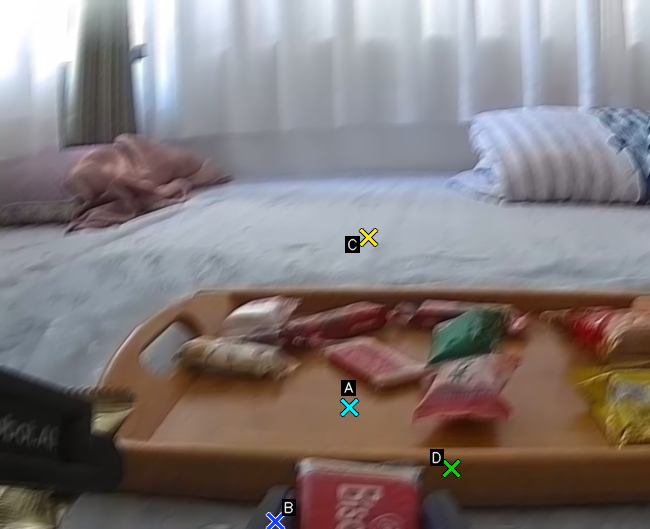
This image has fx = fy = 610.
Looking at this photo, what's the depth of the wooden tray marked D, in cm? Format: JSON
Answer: {"estimate_cm": 23.2}
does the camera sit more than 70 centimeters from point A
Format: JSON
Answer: {"estimate": false}
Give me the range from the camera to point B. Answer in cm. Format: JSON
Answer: {"estimate_cm": 10.7}
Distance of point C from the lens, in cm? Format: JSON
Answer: {"estimate_cm": 82.5}
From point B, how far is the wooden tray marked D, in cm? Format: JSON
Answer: {"estimate_cm": 14.2}
